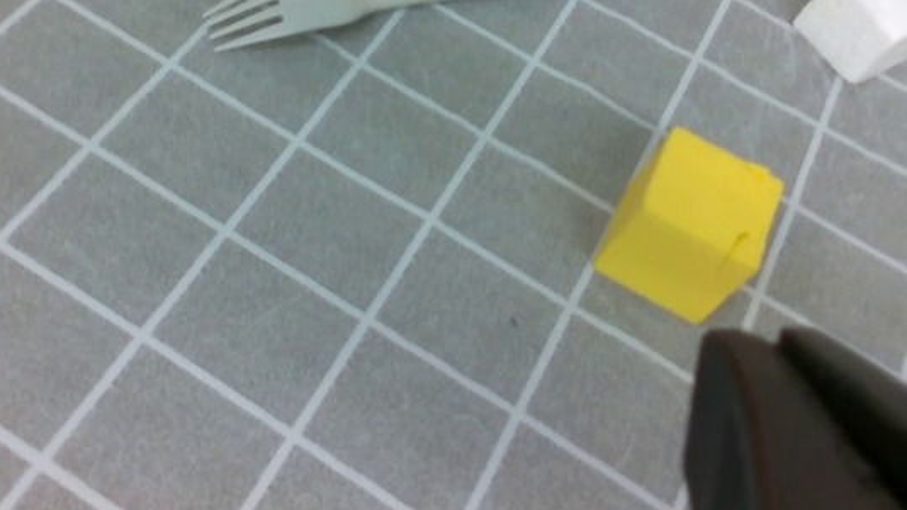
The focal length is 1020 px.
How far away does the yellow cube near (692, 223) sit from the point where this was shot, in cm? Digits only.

28.3

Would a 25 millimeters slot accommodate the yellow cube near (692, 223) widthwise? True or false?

false

